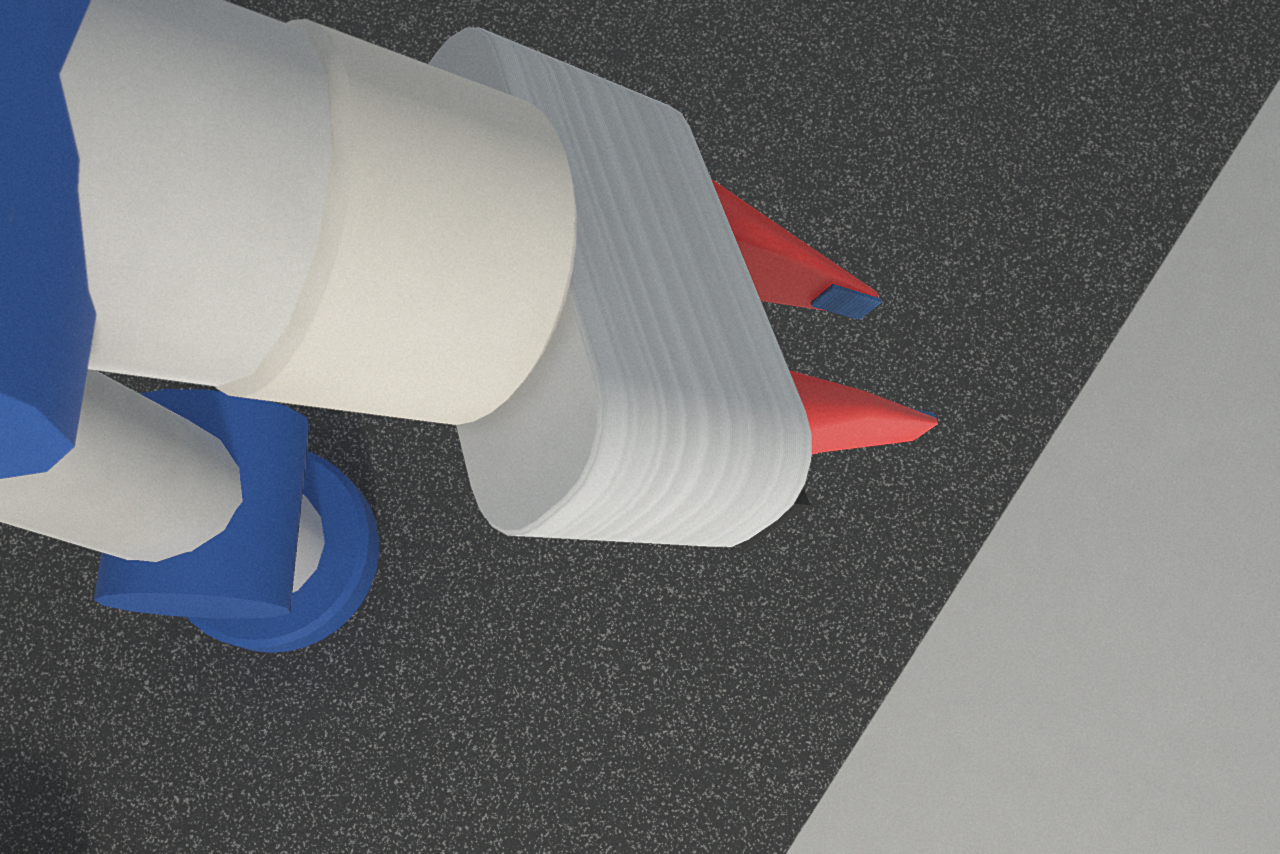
### Order the spot at (257,78) and the spot at (315,445) by distance to the camera: which is closest?
the spot at (257,78)

### How much distance separates the camera from the spot at (559,707) in millimetres? A rough figure will do. Don't use digits.
six hundred sixty-three millimetres

### How far is it from the spot at (314,638) over to the spot at (315,445) in millimetres? A rough figure will do. Don't use digits.
one hundred twenty-three millimetres

### Of the spot at (549,585) and the spot at (1084,694), is the latter farther from the camera?
yes

### In this picture, how far from the camera is the spot at (314,638) in millimetres? A rough figure will do. Don't use digits.
six hundred sixty-one millimetres

### depth of the spot at (291,450)
(Unit: millimetres) A rough figure will do. Don't use digits.
five hundred seventy-one millimetres

